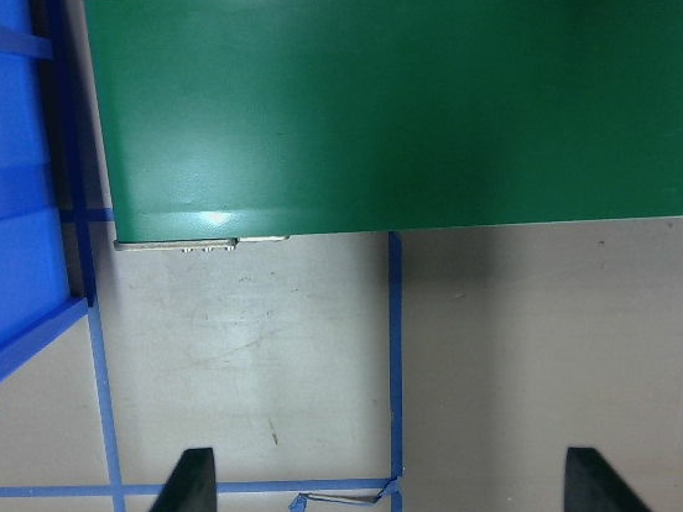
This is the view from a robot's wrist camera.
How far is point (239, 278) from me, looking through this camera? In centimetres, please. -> about 46.0 cm
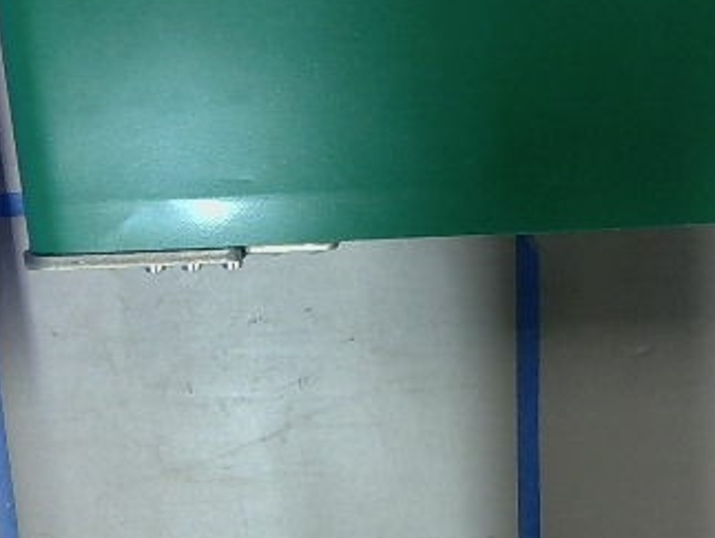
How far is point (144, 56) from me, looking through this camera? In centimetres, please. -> about 37.8 cm
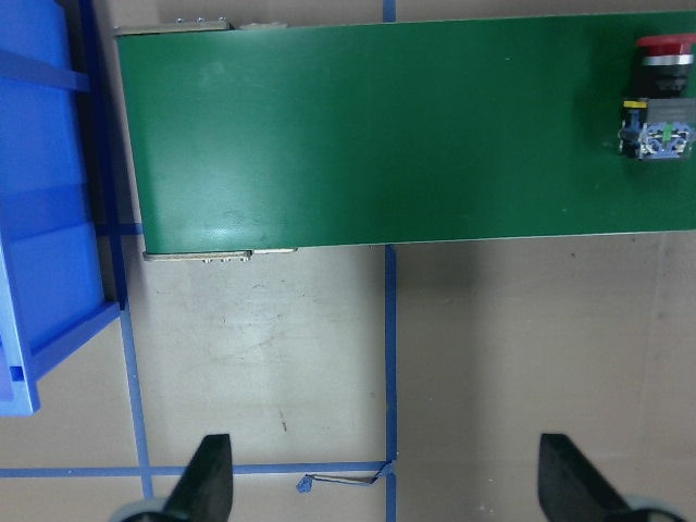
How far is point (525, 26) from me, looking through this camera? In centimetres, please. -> about 35.2 cm
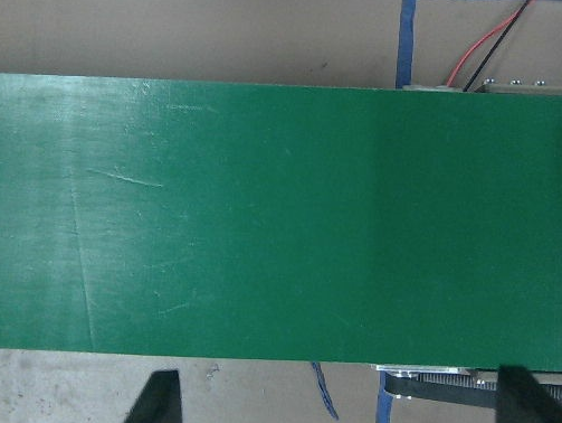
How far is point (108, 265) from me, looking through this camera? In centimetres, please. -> about 28.9 cm
